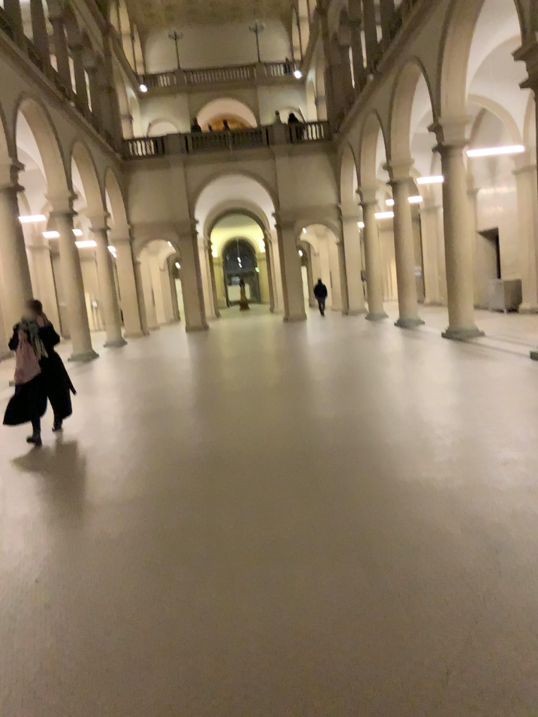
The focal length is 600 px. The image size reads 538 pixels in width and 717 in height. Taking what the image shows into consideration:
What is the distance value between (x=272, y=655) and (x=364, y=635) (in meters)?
0.42

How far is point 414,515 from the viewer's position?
3.91 metres

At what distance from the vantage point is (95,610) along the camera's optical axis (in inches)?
122

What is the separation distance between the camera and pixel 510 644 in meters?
2.51

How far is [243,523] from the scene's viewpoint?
4.04 metres

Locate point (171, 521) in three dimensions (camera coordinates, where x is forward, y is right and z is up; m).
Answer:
(4.22, -0.69, -1.21)

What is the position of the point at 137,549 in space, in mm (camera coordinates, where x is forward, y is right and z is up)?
(3797, -832, -1265)

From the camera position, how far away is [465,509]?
3.93 meters

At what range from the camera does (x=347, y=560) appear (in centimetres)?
338

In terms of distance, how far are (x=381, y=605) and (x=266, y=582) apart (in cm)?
64

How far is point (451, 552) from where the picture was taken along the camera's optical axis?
3369 mm

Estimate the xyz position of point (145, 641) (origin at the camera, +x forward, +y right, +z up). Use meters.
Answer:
(2.77, -0.57, -1.35)

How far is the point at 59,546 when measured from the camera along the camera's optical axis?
13.0 ft

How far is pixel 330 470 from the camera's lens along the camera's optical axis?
4.97 metres
